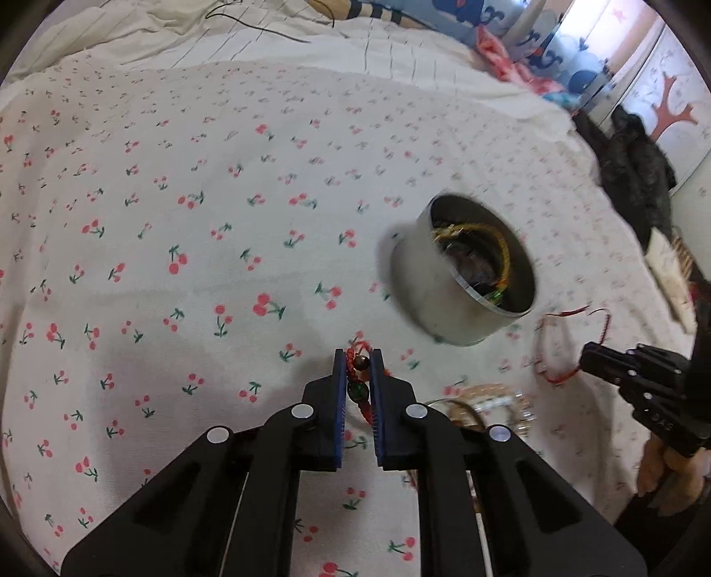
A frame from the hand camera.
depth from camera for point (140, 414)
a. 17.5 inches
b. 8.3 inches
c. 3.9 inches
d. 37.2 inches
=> c
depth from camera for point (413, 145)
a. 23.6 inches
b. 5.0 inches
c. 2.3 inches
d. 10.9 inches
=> d
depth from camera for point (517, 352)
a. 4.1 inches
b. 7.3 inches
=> b
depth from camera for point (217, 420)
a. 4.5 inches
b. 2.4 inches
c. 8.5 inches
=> a
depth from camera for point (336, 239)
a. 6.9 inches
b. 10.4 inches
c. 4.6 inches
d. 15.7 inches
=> a
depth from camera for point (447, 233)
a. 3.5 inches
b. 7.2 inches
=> b
